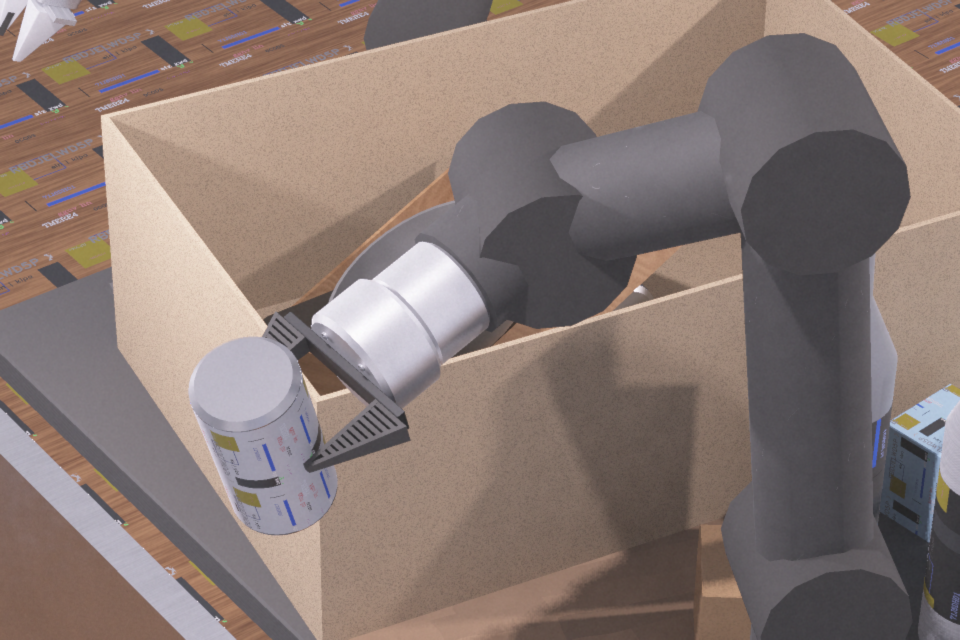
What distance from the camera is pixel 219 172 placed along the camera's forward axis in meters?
2.333

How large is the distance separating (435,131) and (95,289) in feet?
1.027

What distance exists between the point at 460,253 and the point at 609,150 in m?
0.108

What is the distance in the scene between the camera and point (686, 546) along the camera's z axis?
86.38 inches

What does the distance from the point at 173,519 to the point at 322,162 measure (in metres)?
0.335

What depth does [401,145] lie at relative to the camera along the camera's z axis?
240.3cm

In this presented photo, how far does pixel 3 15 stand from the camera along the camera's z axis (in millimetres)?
2585

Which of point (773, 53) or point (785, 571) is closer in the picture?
point (773, 53)

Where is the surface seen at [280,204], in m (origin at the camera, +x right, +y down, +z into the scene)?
(-0.161, -0.093, 2.378)

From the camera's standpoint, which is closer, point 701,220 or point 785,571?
point 701,220

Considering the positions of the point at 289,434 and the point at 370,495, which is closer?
the point at 289,434

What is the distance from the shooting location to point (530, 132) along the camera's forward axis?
1797 mm

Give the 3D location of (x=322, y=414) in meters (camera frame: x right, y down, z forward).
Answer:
(-0.105, 0.063, 1.978)

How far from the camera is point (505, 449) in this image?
207.6 cm

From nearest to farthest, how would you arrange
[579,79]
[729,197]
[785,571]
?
[729,197]
[785,571]
[579,79]

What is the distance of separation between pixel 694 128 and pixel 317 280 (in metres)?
0.783

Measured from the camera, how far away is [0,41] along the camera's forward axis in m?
4.594

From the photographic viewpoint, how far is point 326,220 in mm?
2409

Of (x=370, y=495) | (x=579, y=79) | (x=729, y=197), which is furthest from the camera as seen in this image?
(x=579, y=79)

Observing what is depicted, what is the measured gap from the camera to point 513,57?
2408mm

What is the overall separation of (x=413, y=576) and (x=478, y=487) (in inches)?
3.20

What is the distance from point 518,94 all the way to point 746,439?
15.86 inches

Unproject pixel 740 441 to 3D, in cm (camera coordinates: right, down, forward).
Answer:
(19.3, 9.0, 218.5)
